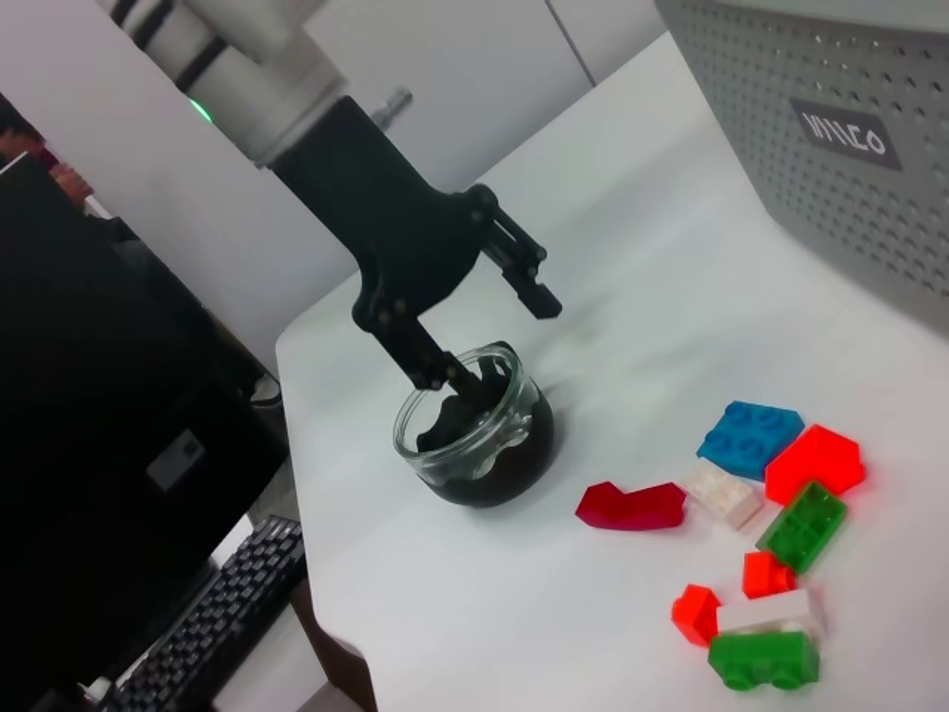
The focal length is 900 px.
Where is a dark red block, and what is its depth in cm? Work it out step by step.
Position in the image: (654, 508)
Edges: (630, 530), (631, 493)
Apparent size = sqrt((631 - 630)**2 + (530 - 493)**2) = 37 px
Actual size ~ 1.6 cm
Distance = focal length * actual size / apparent size = 900 * 1.6 / 37 = 38.9 cm
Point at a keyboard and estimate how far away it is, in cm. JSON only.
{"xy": [193, 660], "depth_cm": 83.6}
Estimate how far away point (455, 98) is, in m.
0.800
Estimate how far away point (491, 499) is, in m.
0.439
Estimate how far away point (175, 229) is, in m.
0.769
